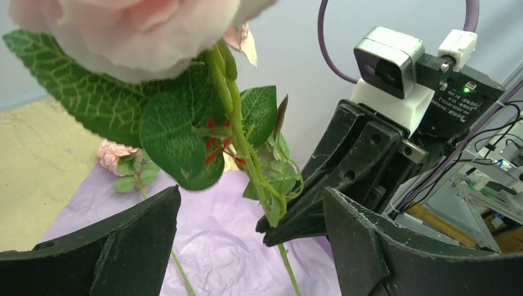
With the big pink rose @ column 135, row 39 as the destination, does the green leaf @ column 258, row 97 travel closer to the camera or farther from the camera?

Closer

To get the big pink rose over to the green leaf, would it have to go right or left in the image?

Right

